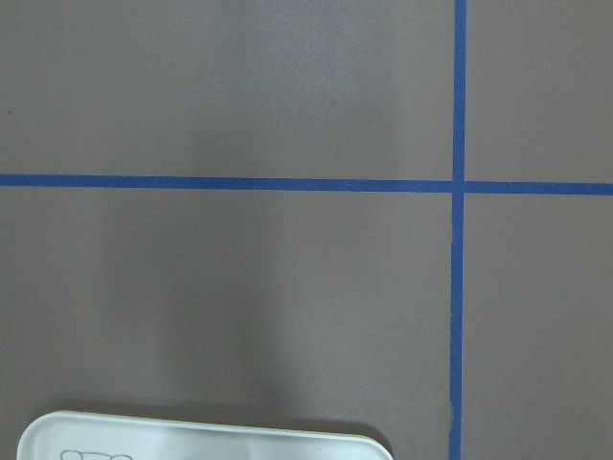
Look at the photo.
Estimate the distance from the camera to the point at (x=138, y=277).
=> 37.2 cm
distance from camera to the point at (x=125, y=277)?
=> 37.2 cm
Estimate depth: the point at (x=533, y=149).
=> 37.6 cm
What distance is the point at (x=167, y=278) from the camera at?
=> 37.2 cm
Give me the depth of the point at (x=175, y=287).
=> 37.2 cm
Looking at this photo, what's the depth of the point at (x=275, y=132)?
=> 37.4 cm
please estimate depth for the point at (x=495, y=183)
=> 37.5 cm
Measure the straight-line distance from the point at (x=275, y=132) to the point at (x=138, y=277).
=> 16.8 cm
